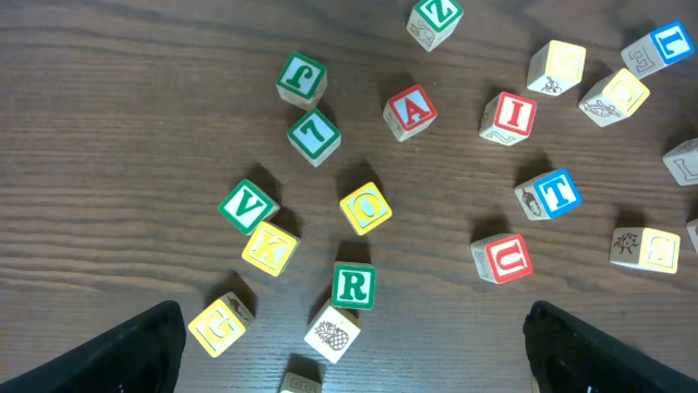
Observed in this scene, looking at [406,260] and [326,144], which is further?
[406,260]

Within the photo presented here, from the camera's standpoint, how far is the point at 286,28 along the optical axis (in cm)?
30.0

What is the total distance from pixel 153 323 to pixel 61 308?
0.854ft

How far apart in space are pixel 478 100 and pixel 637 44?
14.1cm

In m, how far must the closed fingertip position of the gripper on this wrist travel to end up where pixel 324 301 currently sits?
0.19

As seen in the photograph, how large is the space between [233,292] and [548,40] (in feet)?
1.12

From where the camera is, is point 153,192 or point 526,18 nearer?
point 153,192

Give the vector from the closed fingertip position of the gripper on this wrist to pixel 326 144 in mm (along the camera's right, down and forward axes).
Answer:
(-17, -72, 167)

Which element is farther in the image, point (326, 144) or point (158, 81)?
point (158, 81)

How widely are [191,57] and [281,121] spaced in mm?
94

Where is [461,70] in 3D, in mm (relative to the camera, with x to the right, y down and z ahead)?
(95, -109, 304)

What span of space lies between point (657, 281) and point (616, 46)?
20.7cm

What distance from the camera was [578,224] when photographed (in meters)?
0.30

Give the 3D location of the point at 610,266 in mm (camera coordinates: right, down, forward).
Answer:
(217, 59, 294)

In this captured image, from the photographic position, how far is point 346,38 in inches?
11.89

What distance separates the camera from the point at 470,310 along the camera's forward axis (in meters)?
0.28

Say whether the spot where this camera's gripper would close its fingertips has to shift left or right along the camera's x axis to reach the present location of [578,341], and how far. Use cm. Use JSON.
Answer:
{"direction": "right", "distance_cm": 4.8}

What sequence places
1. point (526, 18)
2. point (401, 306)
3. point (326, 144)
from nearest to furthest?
point (326, 144)
point (401, 306)
point (526, 18)

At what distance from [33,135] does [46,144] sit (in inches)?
0.50

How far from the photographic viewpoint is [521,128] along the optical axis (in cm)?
27.1

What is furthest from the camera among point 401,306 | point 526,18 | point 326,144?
point 526,18

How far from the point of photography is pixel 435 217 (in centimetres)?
29.1

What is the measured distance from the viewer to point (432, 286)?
0.29 meters

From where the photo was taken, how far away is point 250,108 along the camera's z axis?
29.2 cm

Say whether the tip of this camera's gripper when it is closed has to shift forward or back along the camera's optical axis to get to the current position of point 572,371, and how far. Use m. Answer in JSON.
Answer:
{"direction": "back", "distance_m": 0.023}

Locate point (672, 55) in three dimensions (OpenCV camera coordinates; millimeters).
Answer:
(259, -114, 283)

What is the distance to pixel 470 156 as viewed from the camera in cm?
29.7
